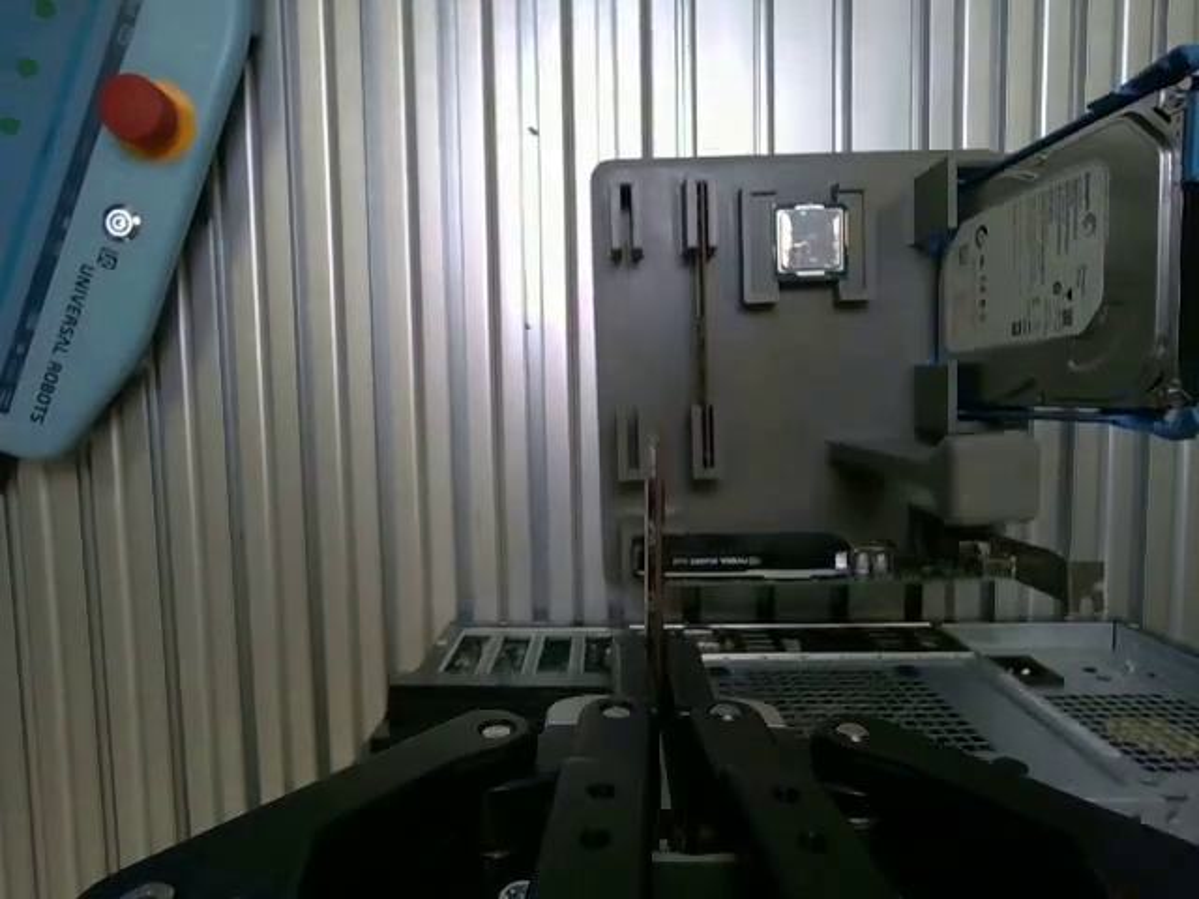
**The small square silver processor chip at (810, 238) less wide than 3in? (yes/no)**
Yes.

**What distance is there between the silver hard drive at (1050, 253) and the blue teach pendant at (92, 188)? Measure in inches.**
About 16.2in apart.

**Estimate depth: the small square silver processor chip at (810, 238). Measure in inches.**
Roughly 13.9in.

